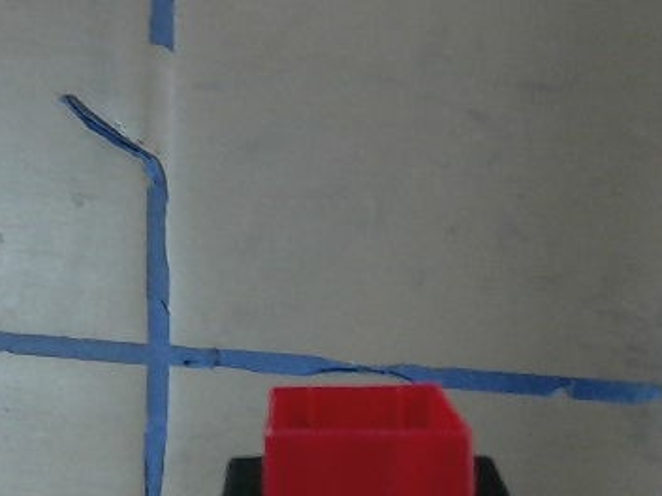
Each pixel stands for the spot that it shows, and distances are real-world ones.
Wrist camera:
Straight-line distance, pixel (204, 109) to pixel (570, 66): 14.9 cm.
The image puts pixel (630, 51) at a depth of 34.6 cm.
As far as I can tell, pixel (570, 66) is 34.8 cm from the camera.
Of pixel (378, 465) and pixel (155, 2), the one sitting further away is pixel (155, 2).
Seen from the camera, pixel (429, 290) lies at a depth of 37.7 cm.
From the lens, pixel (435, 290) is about 37.7 cm away.
